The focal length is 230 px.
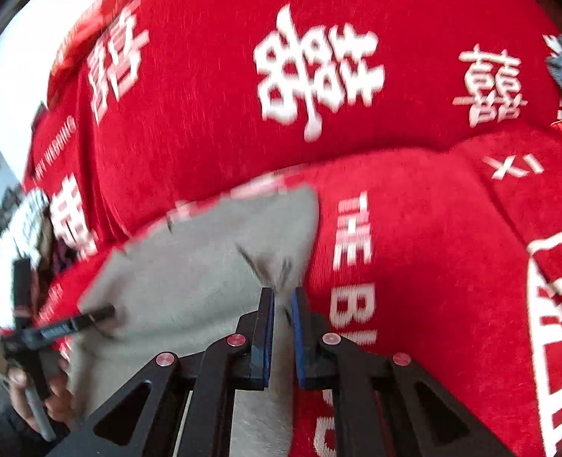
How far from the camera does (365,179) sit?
0.283 m

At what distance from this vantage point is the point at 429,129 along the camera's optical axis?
0.295 m

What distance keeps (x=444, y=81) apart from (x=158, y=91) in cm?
47.2

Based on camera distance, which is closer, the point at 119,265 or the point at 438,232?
the point at 438,232

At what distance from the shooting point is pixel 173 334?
0.664 ft

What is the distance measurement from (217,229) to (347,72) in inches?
11.23

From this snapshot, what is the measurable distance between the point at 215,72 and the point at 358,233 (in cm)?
31.0

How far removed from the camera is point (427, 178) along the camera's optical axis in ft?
0.805

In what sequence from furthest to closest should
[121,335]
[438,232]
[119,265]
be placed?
[119,265], [121,335], [438,232]

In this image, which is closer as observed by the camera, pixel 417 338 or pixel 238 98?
pixel 417 338

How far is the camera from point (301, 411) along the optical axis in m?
0.111

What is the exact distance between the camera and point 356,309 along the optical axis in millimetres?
154

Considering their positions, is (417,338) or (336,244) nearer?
(417,338)

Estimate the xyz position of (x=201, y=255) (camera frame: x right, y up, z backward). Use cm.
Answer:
(-9.8, -3.2, -27.2)

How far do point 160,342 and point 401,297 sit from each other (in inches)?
9.06

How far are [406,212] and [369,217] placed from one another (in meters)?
0.039

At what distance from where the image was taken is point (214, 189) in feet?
1.370

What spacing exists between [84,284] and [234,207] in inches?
20.08

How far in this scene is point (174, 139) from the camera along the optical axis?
1.142 feet

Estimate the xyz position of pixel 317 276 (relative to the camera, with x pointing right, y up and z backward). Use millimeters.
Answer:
(31, -40, -193)

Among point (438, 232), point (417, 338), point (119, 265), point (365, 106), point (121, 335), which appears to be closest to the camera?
point (417, 338)

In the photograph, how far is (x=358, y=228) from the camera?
0.709ft

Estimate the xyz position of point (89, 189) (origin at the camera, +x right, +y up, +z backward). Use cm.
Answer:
(-53.4, 11.5, -47.6)
